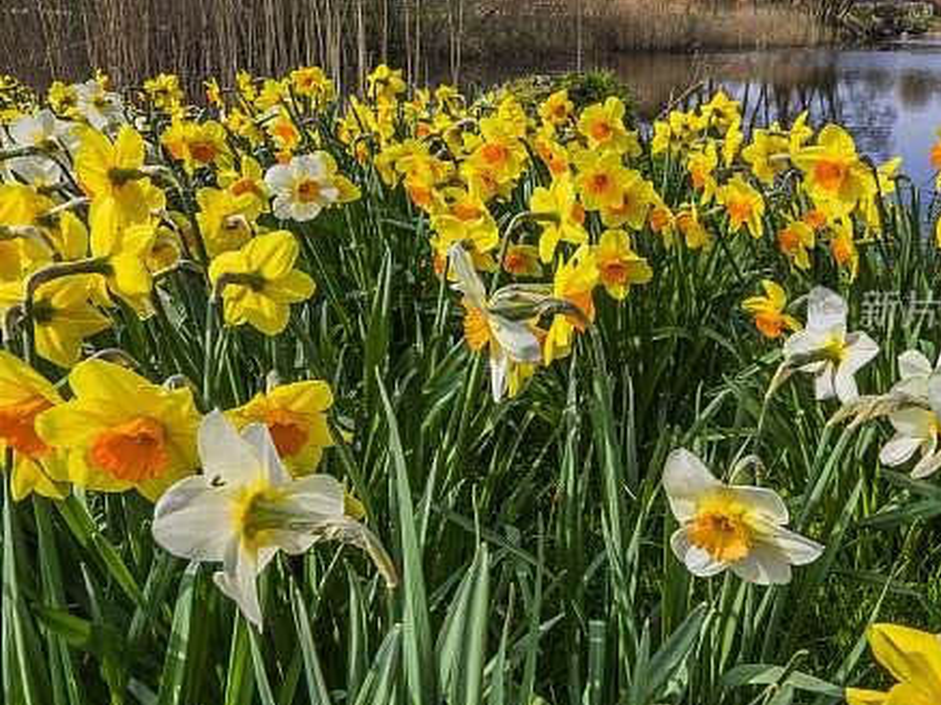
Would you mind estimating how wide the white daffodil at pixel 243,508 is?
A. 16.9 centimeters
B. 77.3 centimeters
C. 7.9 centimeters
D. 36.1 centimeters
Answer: C.
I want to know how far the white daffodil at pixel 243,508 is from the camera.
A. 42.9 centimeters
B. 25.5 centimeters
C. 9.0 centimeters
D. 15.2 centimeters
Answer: A.
